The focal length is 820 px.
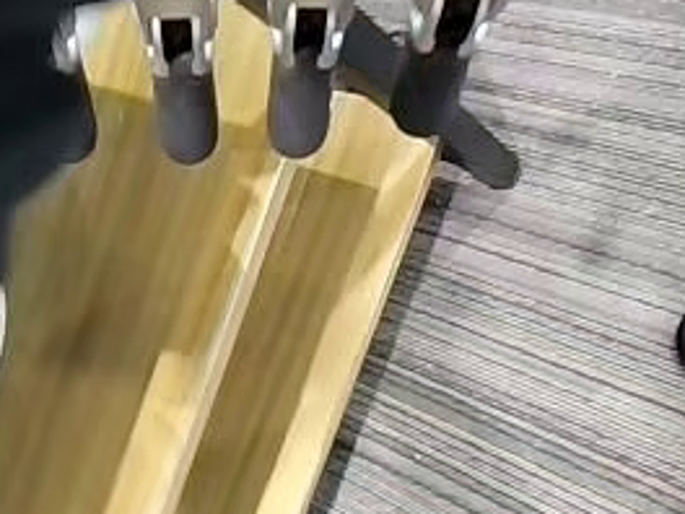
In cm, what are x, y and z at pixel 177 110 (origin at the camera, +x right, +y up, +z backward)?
(-3.4, 3.1, -17.1)

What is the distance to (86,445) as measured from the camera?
426mm

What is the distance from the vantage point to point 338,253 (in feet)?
1.961

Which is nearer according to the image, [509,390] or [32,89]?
[32,89]

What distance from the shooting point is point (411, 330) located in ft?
2.230

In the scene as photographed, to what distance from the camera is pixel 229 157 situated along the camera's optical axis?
1.377ft

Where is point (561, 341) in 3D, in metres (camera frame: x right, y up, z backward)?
(0.152, -0.062, -0.638)

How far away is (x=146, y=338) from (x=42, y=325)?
7.1cm

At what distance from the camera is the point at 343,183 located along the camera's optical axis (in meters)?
0.599

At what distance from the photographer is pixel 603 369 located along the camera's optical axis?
0.626 m

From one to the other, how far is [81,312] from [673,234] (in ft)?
1.333

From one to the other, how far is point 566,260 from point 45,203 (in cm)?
38.0

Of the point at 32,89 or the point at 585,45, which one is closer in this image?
the point at 32,89

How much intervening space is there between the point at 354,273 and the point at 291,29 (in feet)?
1.434

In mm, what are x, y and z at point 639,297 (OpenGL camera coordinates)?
(196, -30, -625)

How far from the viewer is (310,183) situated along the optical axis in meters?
0.600

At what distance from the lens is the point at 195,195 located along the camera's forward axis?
42.3cm

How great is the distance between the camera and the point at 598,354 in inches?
24.72

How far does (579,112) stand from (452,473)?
0.919ft

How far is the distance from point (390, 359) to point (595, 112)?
231 mm
